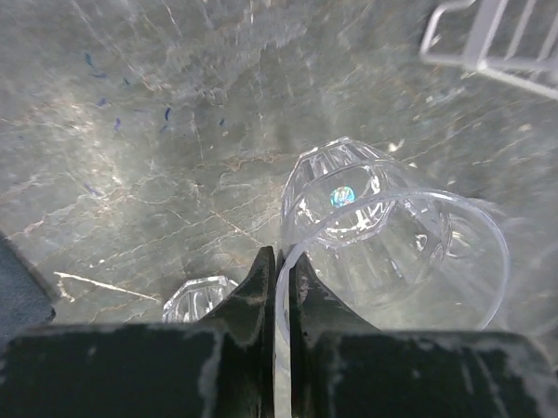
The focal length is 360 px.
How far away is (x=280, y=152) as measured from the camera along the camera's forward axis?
0.239 m

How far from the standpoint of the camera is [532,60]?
162mm

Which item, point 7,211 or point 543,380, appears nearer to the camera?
point 543,380

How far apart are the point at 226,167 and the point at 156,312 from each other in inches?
4.72

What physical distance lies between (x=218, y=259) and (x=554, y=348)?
1.605 ft

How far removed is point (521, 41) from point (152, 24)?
0.831 ft

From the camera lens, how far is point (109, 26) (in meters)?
0.183

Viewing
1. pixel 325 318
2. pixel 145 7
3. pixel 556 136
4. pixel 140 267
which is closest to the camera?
pixel 325 318

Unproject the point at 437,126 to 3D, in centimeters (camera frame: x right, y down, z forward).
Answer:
(11.9, -6.2, 26.6)

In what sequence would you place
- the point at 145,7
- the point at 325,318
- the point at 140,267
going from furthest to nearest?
1. the point at 140,267
2. the point at 145,7
3. the point at 325,318

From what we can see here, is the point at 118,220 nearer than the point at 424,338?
No

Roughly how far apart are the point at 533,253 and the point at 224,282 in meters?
0.322

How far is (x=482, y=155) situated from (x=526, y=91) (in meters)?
0.059

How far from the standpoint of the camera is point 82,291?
241 mm

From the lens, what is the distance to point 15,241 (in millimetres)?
215

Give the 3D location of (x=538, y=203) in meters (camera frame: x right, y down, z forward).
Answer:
(0.250, -0.005, 0.338)

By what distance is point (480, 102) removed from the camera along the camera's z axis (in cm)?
26.8

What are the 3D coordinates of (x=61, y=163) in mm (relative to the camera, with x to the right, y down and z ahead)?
(-121, -26, 204)

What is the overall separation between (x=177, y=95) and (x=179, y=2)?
0.047 meters

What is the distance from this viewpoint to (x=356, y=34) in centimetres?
22.0

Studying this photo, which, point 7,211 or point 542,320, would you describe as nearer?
point 7,211

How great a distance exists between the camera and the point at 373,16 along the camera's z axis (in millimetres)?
218

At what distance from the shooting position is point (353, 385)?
0.031 meters
